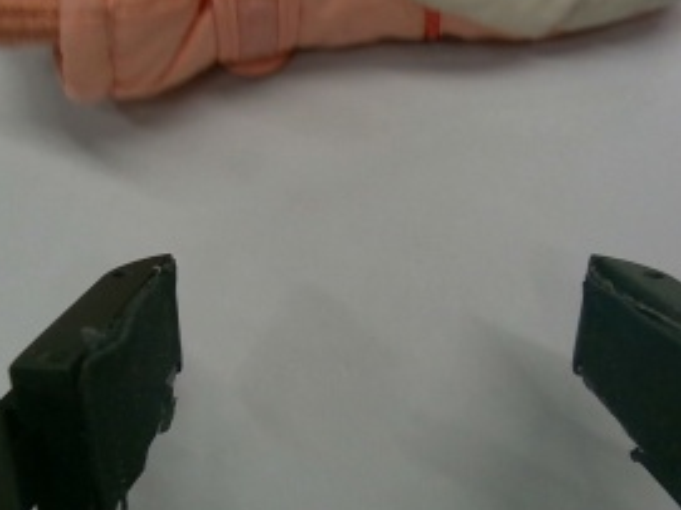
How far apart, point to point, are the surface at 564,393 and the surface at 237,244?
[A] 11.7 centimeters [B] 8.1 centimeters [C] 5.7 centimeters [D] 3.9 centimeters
B
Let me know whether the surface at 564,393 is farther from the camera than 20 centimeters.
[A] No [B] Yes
A
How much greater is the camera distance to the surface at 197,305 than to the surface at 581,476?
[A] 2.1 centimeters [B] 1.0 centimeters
A
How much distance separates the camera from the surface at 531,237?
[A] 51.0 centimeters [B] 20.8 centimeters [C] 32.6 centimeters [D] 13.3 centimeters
D
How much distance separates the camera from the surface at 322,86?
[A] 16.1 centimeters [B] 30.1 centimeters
A
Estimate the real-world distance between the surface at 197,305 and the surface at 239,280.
1.2 centimeters.
